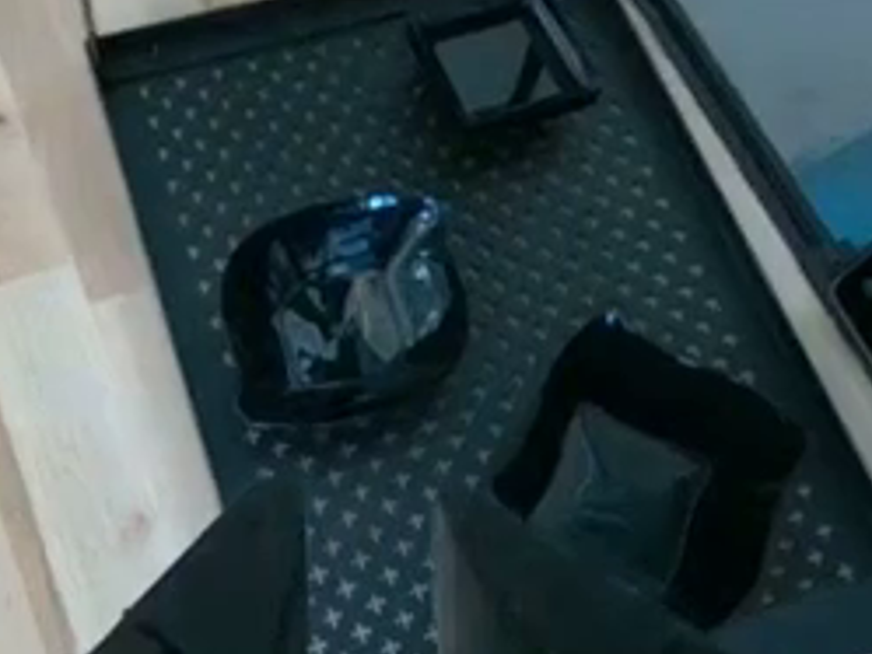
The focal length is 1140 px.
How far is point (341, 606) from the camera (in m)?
0.40
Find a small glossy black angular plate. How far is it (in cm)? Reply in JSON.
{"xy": [344, 292], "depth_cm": 41.5}
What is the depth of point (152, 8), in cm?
49.9
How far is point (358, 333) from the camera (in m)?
0.41
